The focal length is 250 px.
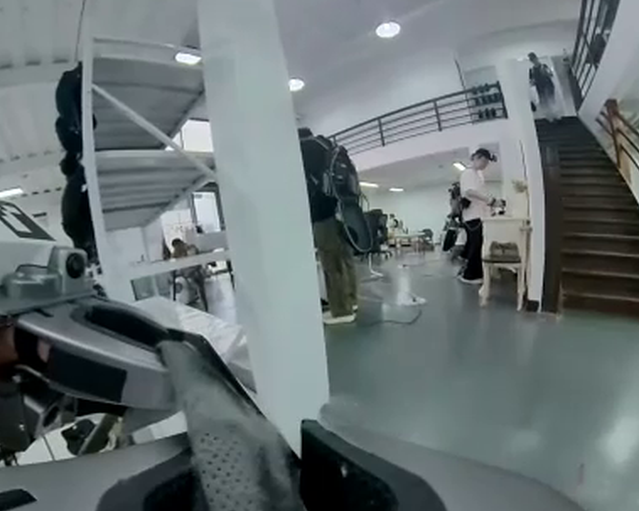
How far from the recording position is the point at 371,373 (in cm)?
125.5

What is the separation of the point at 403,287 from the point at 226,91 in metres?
2.73

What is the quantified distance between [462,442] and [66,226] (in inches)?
58.93

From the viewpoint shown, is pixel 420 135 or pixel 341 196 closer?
pixel 341 196

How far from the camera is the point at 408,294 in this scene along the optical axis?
2691 mm

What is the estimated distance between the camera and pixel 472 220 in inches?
106.86

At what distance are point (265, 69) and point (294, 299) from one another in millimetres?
825

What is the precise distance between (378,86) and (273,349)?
708.8 cm

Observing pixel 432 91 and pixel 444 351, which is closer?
pixel 444 351

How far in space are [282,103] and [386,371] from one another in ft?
4.31

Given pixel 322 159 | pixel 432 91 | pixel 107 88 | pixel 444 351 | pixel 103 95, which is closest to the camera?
pixel 103 95

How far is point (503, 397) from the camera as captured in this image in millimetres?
908

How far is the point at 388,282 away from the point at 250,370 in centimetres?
242.6

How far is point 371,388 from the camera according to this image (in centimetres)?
111.6

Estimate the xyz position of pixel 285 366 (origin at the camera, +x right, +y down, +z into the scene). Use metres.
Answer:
(-0.114, 0.399, 0.848)

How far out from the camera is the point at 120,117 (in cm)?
99.4

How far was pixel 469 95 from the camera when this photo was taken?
5.08 m

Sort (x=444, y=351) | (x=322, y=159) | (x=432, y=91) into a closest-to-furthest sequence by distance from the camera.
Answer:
(x=444, y=351), (x=322, y=159), (x=432, y=91)

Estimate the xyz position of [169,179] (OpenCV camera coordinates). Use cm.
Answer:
(-70.5, -39.1, 109.1)

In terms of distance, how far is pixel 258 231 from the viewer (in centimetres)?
78.1

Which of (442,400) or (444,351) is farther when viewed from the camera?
(444,351)

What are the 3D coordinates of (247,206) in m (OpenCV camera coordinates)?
(-0.226, -0.160, 0.789)

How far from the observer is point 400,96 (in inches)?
228.25
